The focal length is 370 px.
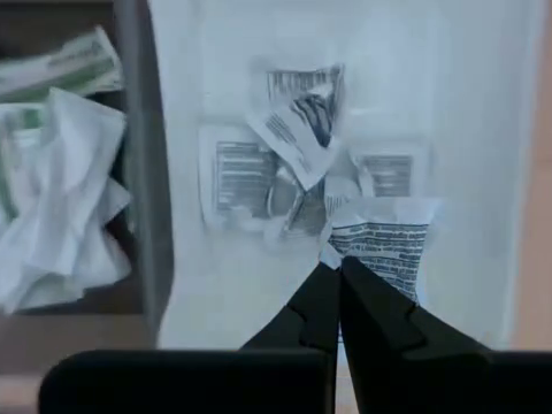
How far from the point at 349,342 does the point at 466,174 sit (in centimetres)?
15.2

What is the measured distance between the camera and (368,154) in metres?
0.202

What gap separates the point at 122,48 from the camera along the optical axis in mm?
197

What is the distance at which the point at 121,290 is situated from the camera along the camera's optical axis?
232 mm

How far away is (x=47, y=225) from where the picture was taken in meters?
0.208

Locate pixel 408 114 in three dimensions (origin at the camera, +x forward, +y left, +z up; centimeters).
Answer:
(19.6, -7.2, 5.0)

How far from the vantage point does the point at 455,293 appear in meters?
0.213

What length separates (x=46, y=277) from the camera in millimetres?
218

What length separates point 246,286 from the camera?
216 millimetres

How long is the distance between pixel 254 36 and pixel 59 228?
14.8 cm

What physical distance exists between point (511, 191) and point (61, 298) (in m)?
0.267

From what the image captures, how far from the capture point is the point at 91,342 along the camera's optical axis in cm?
22.0

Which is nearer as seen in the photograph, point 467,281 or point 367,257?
point 367,257

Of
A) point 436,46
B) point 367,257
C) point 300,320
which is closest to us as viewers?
point 300,320

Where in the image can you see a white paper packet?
(382, 246)

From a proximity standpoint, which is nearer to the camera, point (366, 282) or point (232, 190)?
point (366, 282)

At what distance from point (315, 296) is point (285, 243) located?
0.131 meters

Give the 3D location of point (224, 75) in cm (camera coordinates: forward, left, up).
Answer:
(19.6, 2.6, 6.9)
